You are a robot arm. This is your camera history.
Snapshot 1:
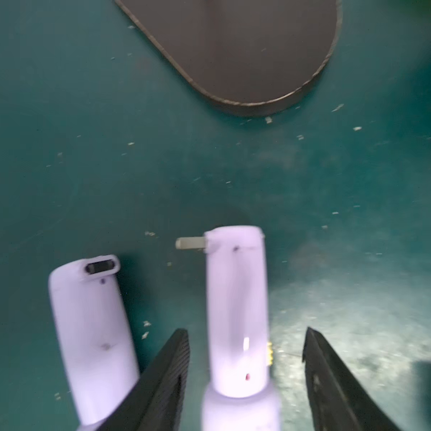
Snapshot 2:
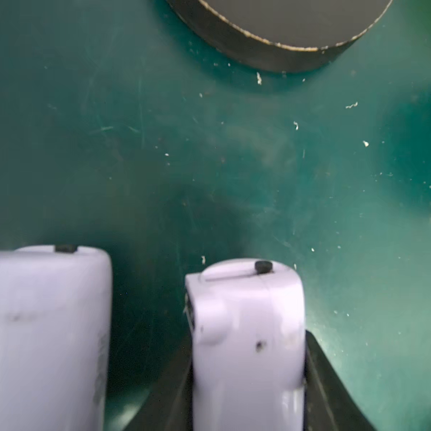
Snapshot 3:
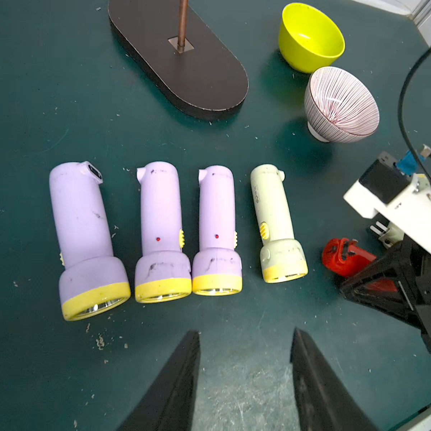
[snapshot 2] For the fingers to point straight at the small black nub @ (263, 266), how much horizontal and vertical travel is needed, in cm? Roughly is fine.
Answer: Right: 1 centimeter / up: 3 centimeters
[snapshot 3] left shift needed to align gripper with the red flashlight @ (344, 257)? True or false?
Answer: False
